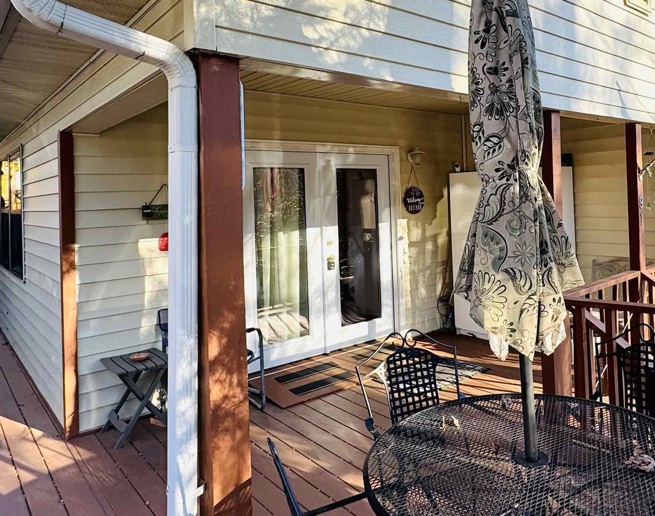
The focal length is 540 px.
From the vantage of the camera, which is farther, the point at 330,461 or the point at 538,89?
the point at 330,461

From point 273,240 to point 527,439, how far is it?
353 centimetres

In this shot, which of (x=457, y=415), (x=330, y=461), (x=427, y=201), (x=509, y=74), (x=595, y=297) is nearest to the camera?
(x=509, y=74)

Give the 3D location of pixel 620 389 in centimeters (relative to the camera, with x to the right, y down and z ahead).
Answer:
(169, 74, 310)

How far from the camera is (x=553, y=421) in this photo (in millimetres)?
2400

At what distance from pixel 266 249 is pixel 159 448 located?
1900 millimetres

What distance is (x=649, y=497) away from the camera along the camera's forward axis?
1.82 meters

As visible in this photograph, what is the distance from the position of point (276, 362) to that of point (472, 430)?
10.5ft

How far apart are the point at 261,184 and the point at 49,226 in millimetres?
1768

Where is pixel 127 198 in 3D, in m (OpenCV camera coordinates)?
(-1.57, -0.50, 4.38)

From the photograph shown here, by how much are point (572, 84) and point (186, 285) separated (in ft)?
11.8

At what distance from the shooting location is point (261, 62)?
230 centimetres

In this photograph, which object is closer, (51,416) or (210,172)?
(210,172)

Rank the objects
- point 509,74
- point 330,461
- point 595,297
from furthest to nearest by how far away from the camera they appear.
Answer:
1. point 595,297
2. point 330,461
3. point 509,74

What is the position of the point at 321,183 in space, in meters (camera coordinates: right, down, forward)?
(-0.04, -0.77, 5.38)

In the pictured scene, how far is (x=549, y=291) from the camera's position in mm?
1890

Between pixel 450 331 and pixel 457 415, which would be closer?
pixel 457 415

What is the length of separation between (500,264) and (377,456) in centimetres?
89

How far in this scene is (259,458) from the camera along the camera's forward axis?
376 centimetres

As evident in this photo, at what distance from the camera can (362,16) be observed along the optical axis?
2.64 meters

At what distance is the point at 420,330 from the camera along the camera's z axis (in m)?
6.47

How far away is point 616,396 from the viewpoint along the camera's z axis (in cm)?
330

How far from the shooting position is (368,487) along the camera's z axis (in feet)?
6.50
